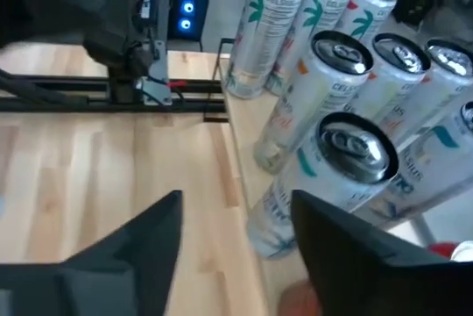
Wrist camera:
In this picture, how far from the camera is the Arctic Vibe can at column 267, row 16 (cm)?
29.8

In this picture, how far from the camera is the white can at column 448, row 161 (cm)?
21.8

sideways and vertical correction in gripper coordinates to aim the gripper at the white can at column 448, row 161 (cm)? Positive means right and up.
16.9, -2.5

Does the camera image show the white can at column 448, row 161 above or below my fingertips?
above

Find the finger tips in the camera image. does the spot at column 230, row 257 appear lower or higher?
lower

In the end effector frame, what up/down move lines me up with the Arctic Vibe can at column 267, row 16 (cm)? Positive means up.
8.8

